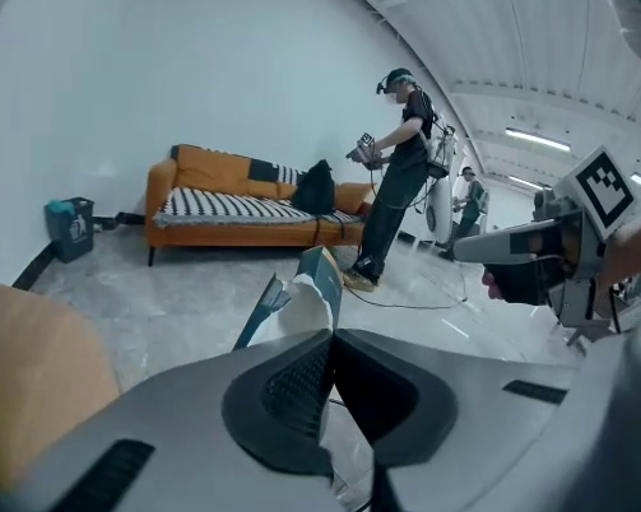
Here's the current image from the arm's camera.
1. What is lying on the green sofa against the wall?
The sofa is orange, not green, and it has a black and white striped cover and a dark cushion or bag on it.
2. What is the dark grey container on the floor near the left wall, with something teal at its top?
It looks like a small trash bin.
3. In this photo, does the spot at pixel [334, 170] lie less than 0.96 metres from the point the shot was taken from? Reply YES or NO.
NO.
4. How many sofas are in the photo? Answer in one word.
One
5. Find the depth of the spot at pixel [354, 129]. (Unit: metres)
1.832 metres.
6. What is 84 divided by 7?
12
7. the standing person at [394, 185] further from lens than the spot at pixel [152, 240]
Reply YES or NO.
YES.
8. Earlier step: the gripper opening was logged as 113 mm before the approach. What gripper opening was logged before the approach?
113 mm
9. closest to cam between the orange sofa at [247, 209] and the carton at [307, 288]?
The carton.
